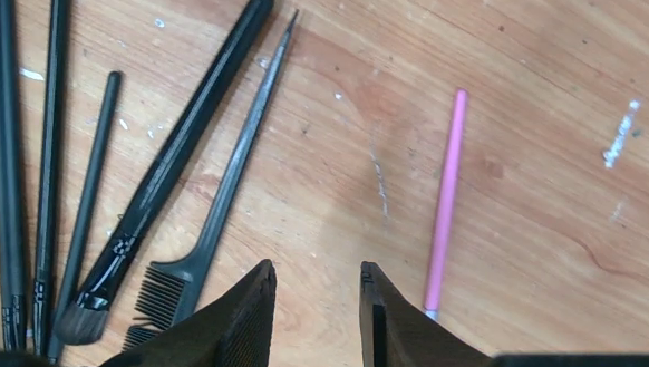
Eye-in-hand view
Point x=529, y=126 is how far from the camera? 0.174 m
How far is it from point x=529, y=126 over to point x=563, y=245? 0.050 m
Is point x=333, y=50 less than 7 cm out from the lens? no
